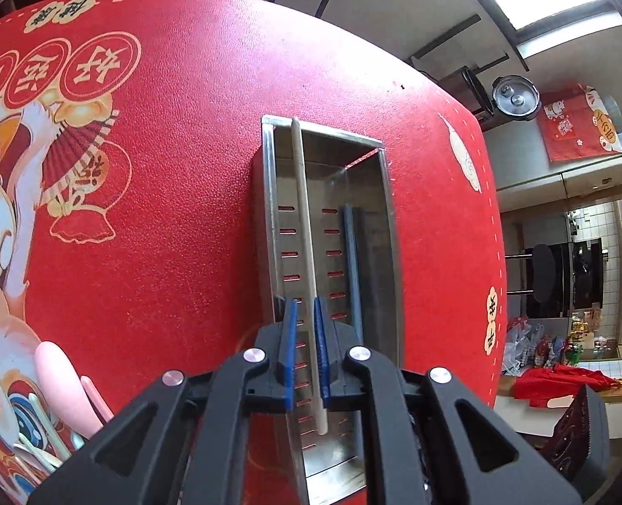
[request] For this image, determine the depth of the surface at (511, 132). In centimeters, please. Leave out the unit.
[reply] 116
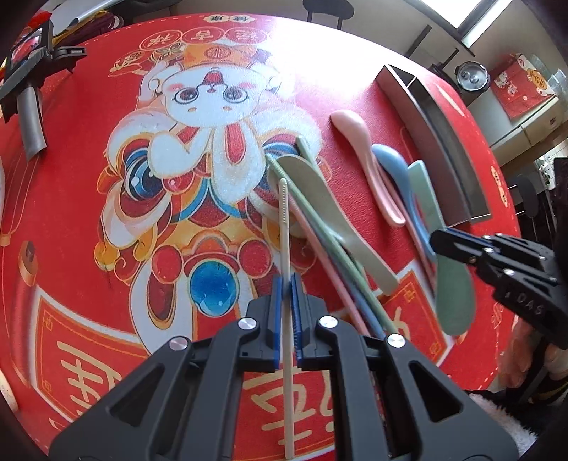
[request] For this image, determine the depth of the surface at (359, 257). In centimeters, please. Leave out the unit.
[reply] 16
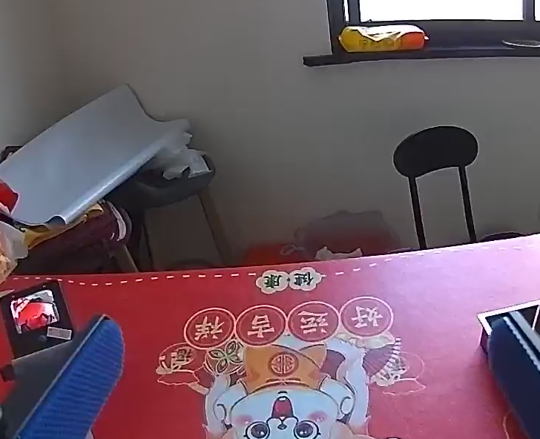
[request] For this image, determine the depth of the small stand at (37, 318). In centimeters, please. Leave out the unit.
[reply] 49
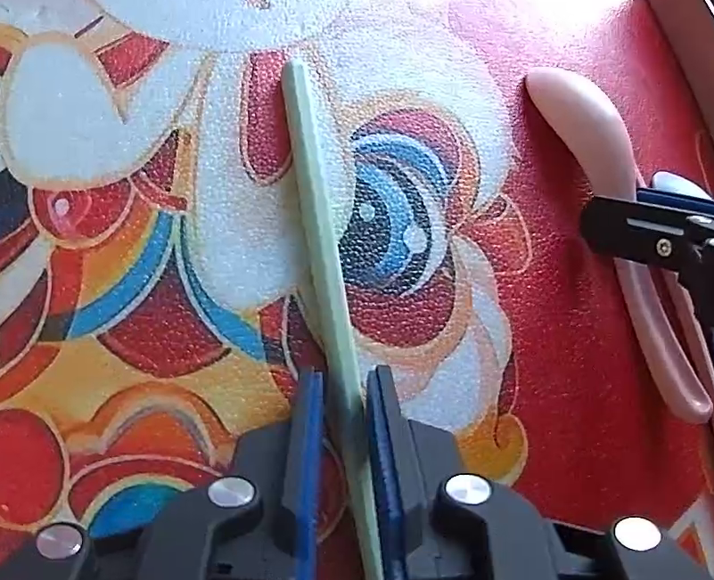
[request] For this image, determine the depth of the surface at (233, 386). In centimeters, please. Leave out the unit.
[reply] 13
